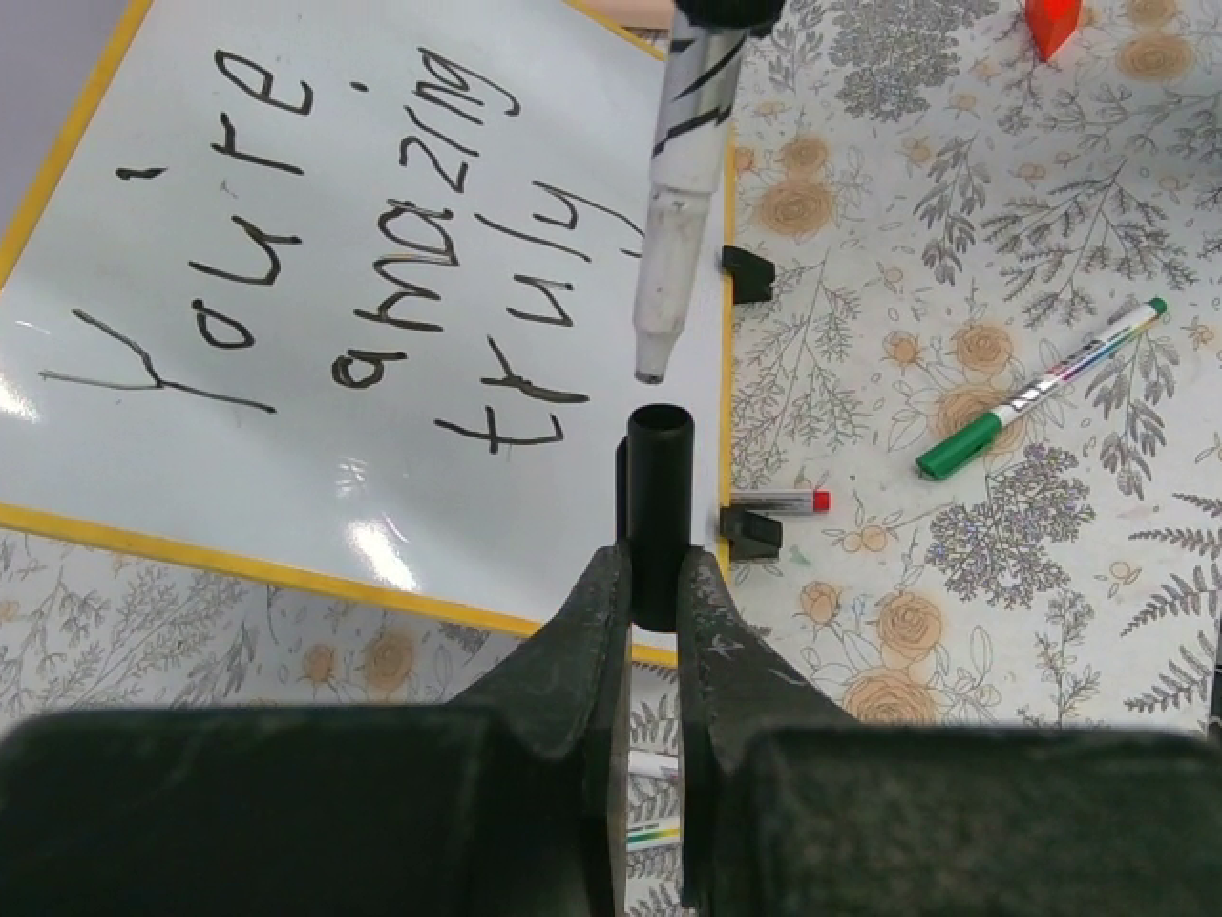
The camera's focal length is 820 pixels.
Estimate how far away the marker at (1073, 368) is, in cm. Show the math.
Real size ≈ 14.2 cm
Endpoints: (925, 473), (1165, 305)
Apparent size = √((1165 − 925)² + (473 − 305)²) = 293 px
Distance from the camera = focal length × real size / apparent size = 820 × 14.2 / 293 = 39.7 cm
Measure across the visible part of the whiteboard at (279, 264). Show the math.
Real size ≈ 27.8 cm
Endpoints: (24, 212), (725, 357)
Apparent size = √((725 − 24)² + (357 − 212)²) = 716 px
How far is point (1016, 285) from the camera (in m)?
0.419
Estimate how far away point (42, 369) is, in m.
0.242
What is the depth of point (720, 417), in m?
0.394
